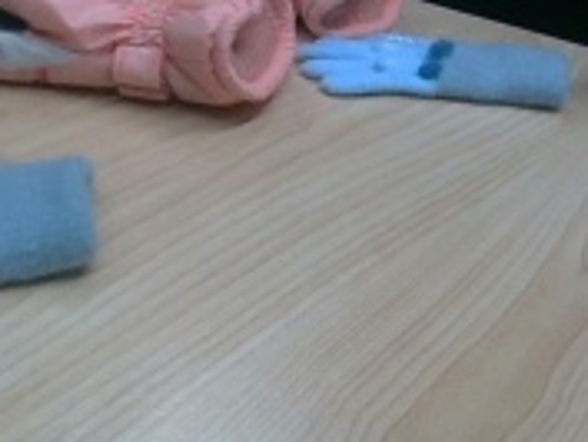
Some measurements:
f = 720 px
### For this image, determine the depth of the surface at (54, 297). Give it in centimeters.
20.0cm

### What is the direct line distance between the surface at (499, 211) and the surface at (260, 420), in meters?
0.138m

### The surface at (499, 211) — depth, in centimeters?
27.0cm

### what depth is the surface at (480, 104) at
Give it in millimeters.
356mm

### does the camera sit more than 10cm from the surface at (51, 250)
yes

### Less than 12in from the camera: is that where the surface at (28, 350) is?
yes

